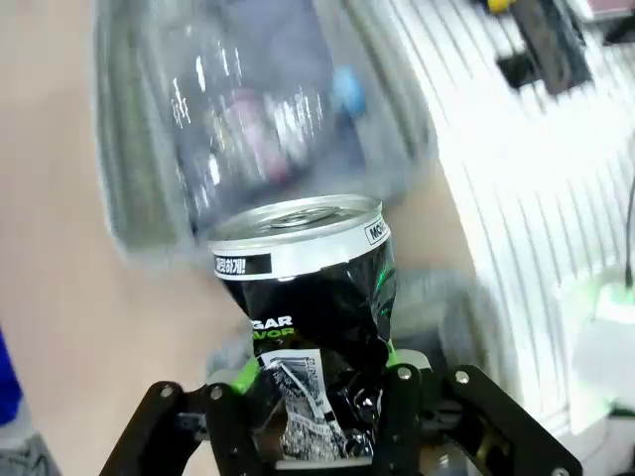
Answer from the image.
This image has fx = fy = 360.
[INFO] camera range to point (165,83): 31.3 cm
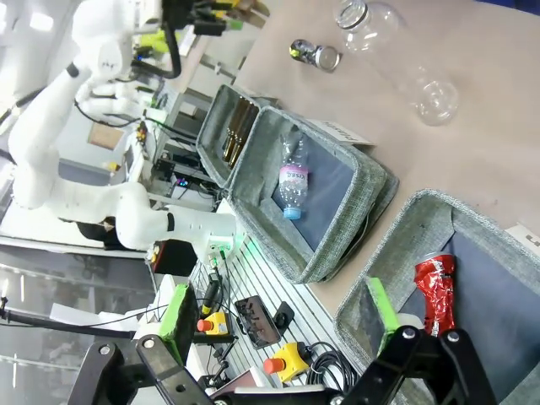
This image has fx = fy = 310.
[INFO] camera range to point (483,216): 25.4 cm
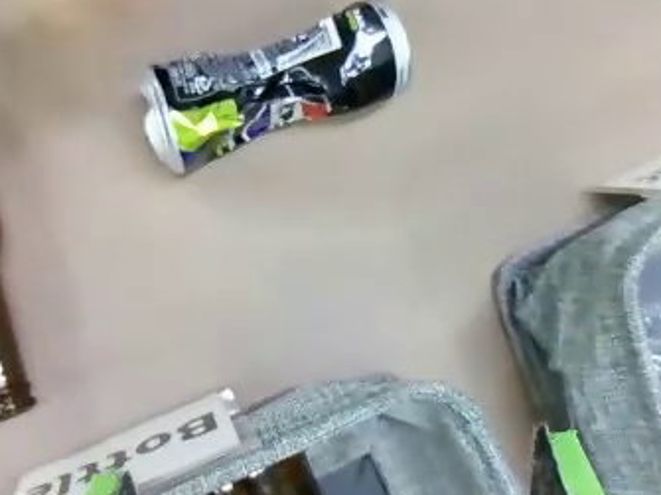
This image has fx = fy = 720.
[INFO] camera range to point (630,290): 27.5 cm
